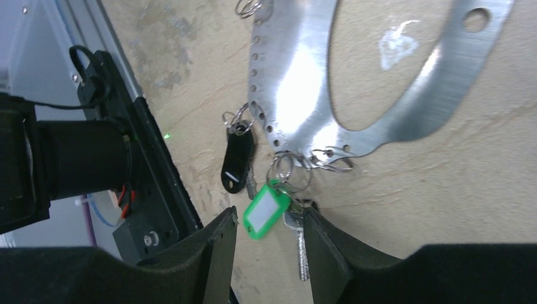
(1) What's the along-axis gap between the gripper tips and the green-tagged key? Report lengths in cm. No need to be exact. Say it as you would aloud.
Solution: One centimetre
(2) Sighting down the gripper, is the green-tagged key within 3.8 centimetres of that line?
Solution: Yes
